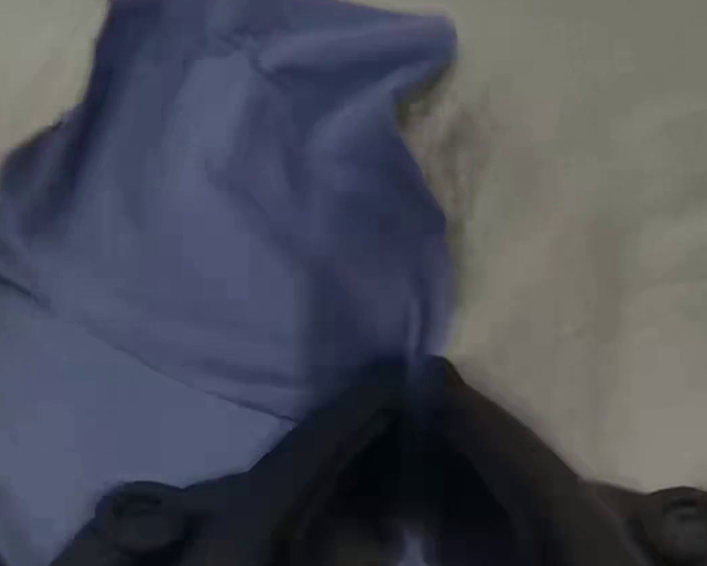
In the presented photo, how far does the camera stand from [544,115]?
4.89 inches

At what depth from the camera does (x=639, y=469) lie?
102 mm

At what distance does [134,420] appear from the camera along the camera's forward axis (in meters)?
0.122

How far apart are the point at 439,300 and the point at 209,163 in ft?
0.309

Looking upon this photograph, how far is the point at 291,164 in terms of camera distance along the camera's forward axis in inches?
5.06

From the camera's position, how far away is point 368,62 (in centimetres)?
12.6

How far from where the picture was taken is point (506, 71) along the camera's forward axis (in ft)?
0.422

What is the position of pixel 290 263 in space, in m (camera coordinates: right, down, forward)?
(-0.020, -0.006, 0.125)

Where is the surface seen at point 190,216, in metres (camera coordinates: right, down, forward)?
(-0.060, -0.021, 0.134)

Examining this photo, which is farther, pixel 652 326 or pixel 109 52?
pixel 109 52

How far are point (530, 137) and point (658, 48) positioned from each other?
100 mm

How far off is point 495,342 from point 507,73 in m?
0.104

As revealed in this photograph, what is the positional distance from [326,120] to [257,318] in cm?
7.1

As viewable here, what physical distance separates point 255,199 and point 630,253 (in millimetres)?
134

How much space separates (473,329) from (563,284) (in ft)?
0.113

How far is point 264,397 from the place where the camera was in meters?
0.119

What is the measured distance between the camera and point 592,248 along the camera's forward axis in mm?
116

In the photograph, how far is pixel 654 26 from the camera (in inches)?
4.86

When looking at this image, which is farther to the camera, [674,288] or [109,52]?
[109,52]

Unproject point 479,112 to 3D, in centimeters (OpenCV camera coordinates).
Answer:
(4.6, -6.2, 12.7)
